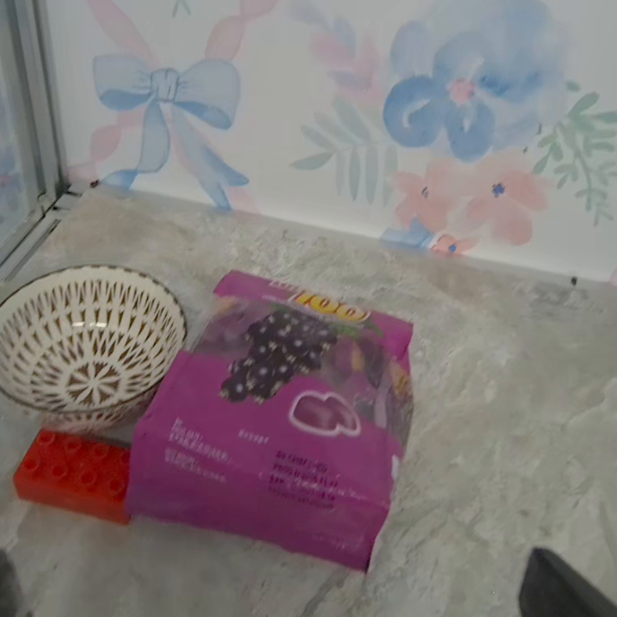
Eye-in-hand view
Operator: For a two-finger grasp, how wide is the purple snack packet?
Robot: 13.3cm
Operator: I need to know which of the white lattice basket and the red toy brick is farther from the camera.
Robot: the white lattice basket
